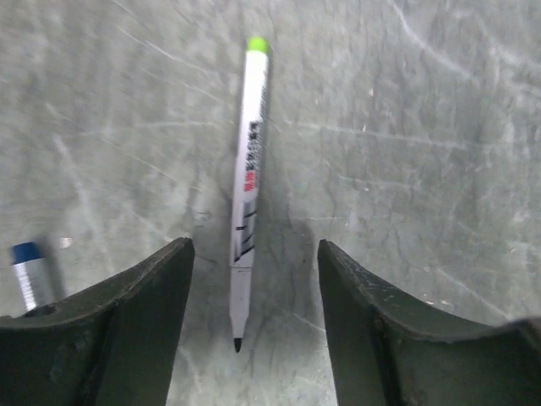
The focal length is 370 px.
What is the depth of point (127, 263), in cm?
15.6
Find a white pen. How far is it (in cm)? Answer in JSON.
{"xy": [248, 156], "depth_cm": 15.6}
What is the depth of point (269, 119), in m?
0.167
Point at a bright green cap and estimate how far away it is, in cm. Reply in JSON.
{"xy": [256, 42], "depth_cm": 16.0}
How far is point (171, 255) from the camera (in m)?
0.119
